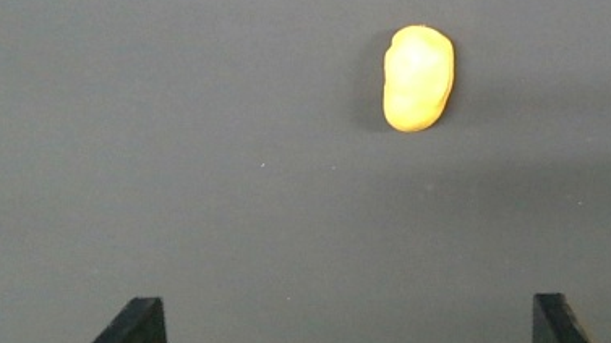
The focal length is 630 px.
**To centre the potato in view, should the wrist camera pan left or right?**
Right.

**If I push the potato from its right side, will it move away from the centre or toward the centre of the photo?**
Toward the centre.

